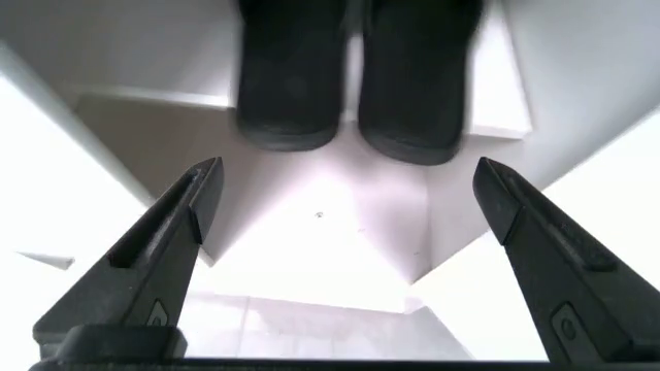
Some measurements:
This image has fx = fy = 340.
| viewer distance to the black slippers seen at (414, 82) (inches) | 8 |
| point (514, 241) depth estimate (inches) | 4 |
| point (120, 285) depth estimate (inches) | 3 |
| point (381, 35) camera range (inches) | 9 |
| depth at point (309, 104) (inches) | 8 |
